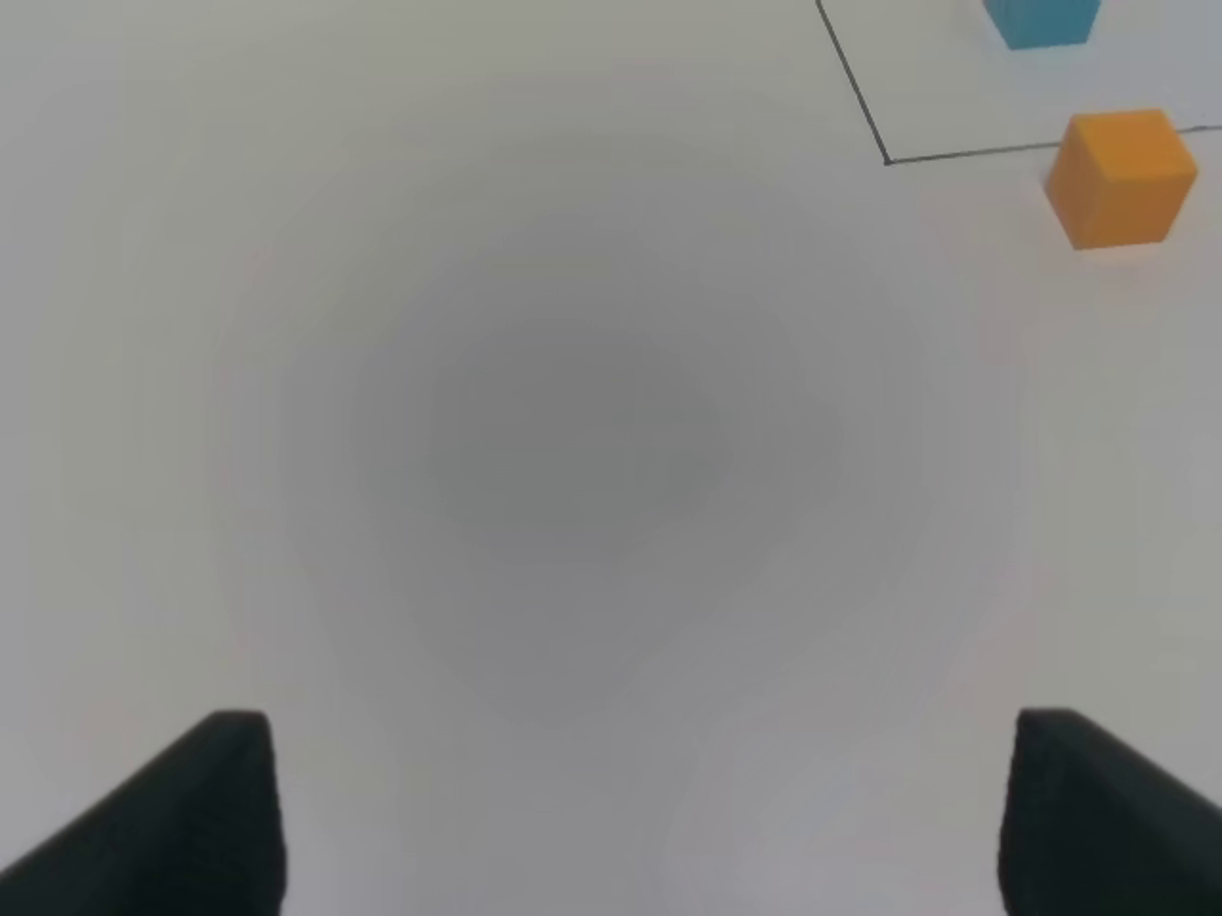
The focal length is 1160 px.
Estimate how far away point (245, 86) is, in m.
0.570
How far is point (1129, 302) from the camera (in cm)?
46.9
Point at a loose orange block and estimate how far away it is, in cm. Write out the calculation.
Pixel: (1121, 178)
Edges: (1045, 184), (1195, 174)
Apparent size = sqrt((1195 - 1045)^2 + (184 - 174)^2) = 150 px
True size: about 5.9 cm
Distance from the camera = focal length * true size / apparent size = 1160 * 5.9 / 150 = 45.6 cm
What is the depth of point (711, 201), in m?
0.511
